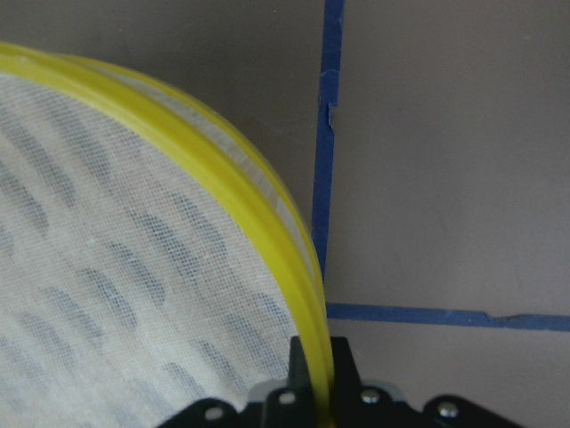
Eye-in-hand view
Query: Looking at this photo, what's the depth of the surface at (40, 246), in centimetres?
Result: 15.2
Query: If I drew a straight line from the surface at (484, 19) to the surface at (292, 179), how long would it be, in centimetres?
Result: 12.8
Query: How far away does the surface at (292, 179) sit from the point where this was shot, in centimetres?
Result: 23.0
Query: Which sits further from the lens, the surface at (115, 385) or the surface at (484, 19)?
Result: surface at (484, 19)
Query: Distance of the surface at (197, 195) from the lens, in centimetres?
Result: 13.9
